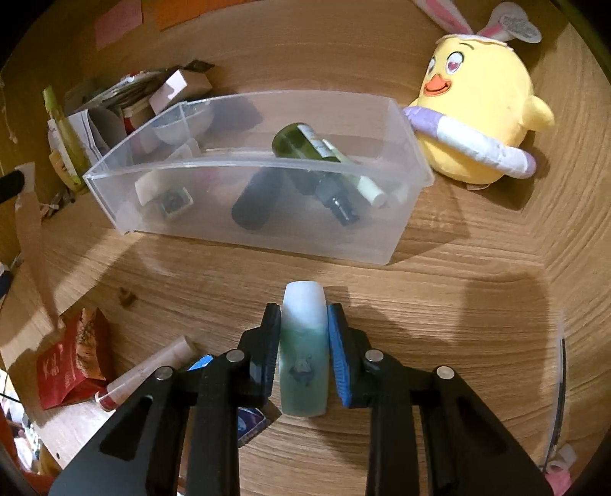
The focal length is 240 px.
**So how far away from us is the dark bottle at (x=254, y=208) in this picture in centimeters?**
~13.5 centimeters

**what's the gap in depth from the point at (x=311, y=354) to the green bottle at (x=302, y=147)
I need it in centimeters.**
~7.0 centimeters

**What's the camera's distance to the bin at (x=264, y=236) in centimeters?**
~15.7 centimeters

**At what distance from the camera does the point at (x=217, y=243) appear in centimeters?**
~17.6 centimeters

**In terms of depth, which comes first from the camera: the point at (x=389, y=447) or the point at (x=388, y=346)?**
the point at (x=389, y=447)

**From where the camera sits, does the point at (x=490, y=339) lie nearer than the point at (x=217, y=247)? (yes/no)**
yes

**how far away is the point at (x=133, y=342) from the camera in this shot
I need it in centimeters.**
~12.4 centimeters

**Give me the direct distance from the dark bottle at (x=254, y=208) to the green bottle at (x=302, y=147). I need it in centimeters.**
~7.2 centimeters

